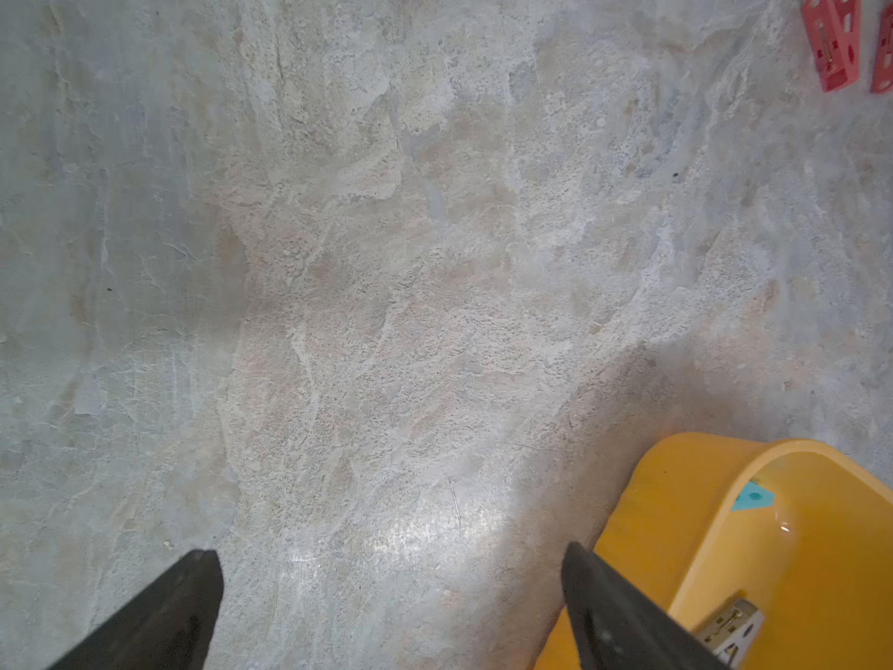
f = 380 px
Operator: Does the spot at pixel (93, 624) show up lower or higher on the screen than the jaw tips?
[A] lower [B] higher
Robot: [A] lower
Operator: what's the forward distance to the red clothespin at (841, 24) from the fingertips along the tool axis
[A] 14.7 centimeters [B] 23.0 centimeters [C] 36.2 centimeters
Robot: [B] 23.0 centimeters
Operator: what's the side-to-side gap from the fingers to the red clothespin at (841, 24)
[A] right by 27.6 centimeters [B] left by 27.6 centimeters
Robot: [A] right by 27.6 centimeters
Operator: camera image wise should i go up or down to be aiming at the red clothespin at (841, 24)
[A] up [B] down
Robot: [A] up
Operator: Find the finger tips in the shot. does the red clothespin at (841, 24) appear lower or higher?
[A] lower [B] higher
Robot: [B] higher
